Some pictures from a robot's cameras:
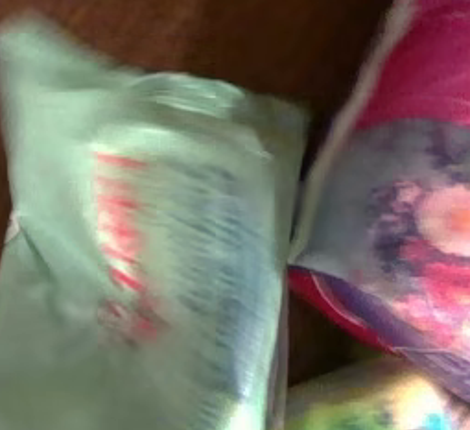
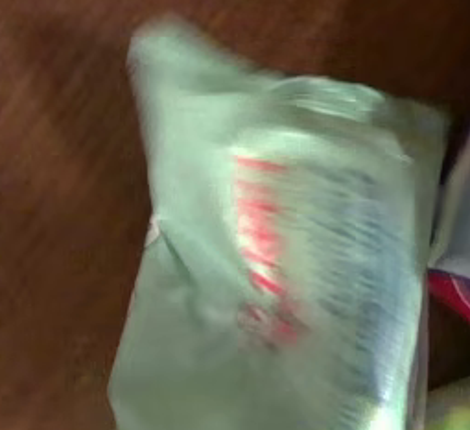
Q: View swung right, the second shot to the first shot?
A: Yes.
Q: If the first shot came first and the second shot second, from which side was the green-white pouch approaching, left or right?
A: Left.
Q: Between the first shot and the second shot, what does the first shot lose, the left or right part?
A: Left.
